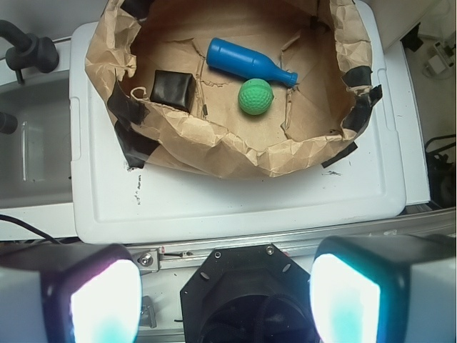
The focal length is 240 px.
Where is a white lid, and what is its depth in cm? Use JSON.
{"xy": [213, 207], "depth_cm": 28.6}
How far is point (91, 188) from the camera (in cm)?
28.9
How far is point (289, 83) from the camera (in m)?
0.287
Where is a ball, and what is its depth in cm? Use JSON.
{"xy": [255, 96], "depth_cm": 26.1}
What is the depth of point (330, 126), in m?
0.286
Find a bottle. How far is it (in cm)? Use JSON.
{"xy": [247, 62], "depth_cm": 27.2}
